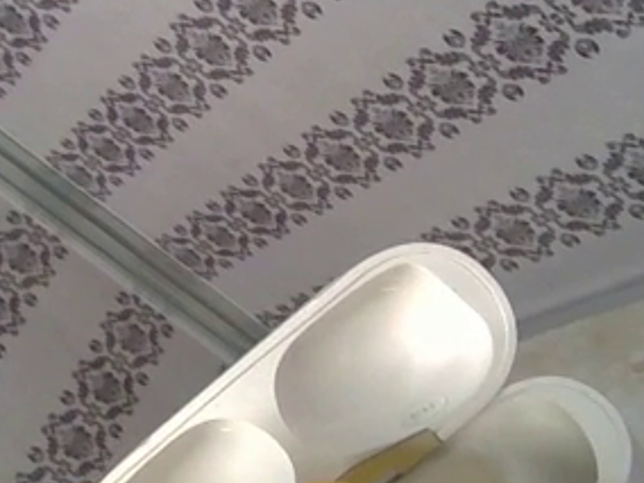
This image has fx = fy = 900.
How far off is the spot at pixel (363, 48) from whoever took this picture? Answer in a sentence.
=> It's roughly 629 mm from the lens.
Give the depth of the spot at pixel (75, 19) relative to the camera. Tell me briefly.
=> Around 685 mm.
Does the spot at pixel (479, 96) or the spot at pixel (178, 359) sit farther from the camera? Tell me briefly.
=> The spot at pixel (178, 359), by depth.
